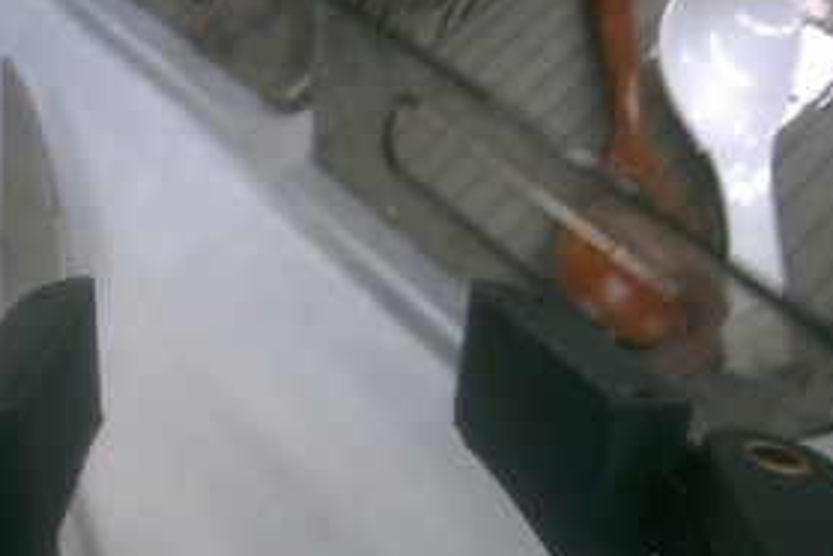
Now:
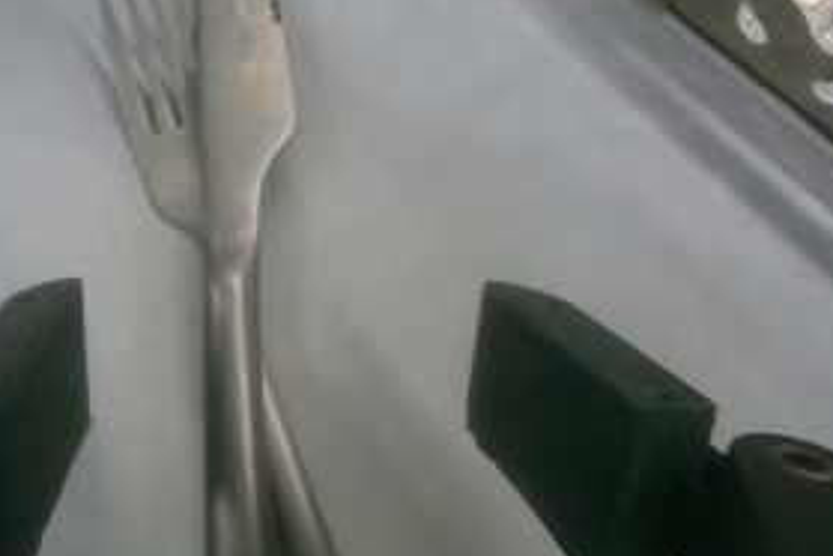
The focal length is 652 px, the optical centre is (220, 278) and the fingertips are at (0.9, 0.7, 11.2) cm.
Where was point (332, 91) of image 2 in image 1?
[108, 252]
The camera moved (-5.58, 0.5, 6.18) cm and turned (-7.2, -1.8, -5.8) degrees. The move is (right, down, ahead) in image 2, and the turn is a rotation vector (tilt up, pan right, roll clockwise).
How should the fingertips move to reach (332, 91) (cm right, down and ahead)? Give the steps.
In image 1: (108, 252)
Lens distortion: small
With the camera's turn undone = (108, 252) rotated by (7.2, 1.8, 5.8) degrees = (135, 159)
Shift in x = 135 − 332 = -197 px
Pixels from centre = 135 − 220 = -85 px
Depth = (focal length × move right − pixels from centre × move ahead) / shift = (652 × (-5.58) − (-85) × 6.18) / (-197) = (-3638.16 − (-525.3)) / (-197) = -3112.86 / (-197) = 15.8 cm
Right of the camera = (x − centre x) × depth / focal length = (332 − 220) × 15.8 / 652 = 2.7 cm
Down from the camera = (y − centre y) × depth / focal length = (91 − 278) × 15.8 / 652 = -4.5 cm
Offset = (right, down, depth) − fingertips = (2.7, -4.5, 15.8) − (0.9, 0.7, 11.2) = (1.8, -5.2, 4.6) cm
Between the fingers? no
